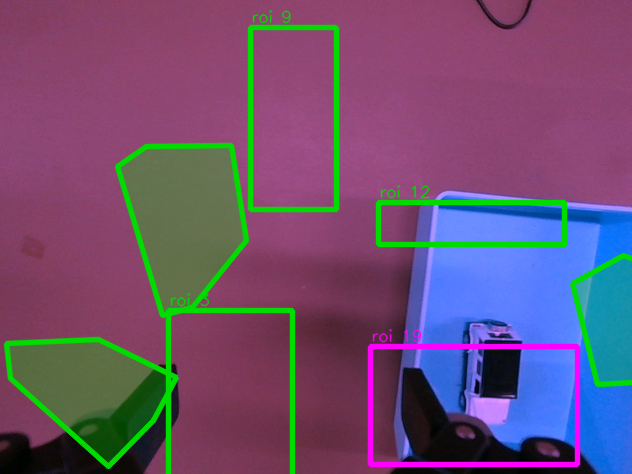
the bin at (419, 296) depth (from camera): 41.5 cm
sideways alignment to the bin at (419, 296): 12.3 cm to the right
